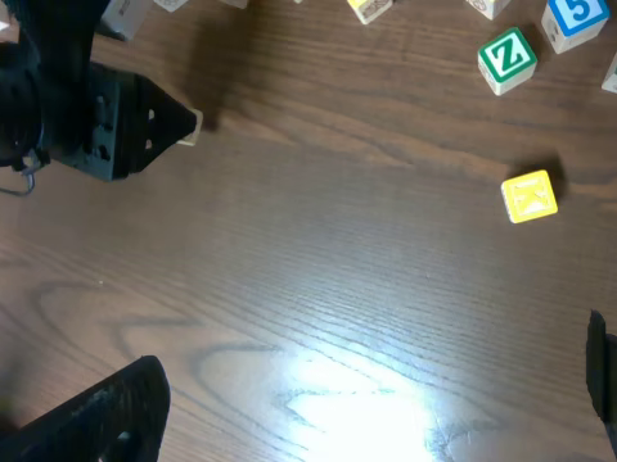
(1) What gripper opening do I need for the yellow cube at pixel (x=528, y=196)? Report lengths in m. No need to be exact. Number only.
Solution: 0.03
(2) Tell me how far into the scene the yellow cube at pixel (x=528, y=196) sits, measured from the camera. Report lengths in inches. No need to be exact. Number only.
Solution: 11
